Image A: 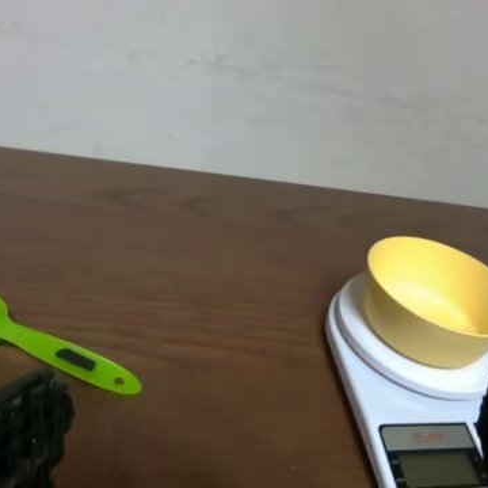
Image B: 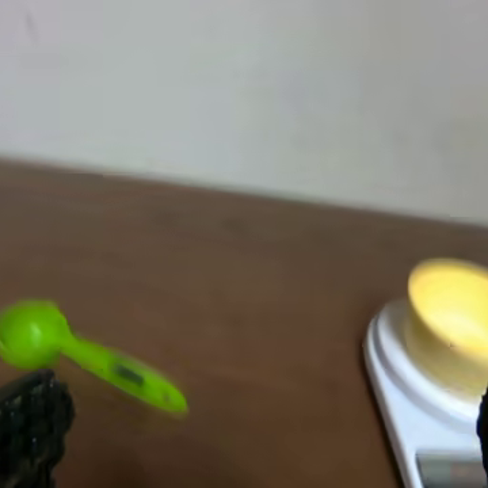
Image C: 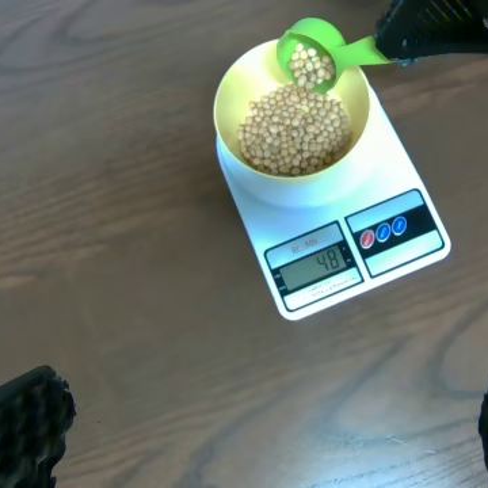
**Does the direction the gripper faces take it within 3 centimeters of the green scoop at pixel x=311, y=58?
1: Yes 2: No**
2

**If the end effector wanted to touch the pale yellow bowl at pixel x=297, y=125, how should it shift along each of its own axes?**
Right by 1.5 centimeters; up by 0.0 centimeters; forward by 29.9 centimeters

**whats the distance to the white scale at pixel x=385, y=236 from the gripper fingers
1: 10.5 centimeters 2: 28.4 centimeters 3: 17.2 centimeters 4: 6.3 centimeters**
2

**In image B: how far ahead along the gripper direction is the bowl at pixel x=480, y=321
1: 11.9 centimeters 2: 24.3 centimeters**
2

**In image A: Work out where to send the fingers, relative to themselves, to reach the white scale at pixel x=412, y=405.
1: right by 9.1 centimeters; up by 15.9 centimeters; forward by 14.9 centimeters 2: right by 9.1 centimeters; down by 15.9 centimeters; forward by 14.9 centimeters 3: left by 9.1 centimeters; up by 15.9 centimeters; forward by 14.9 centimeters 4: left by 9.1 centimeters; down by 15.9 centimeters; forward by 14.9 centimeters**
2

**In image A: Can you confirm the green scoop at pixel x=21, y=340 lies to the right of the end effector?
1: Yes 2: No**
2

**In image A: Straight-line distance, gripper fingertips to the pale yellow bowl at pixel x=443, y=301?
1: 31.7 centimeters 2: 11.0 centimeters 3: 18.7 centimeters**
1

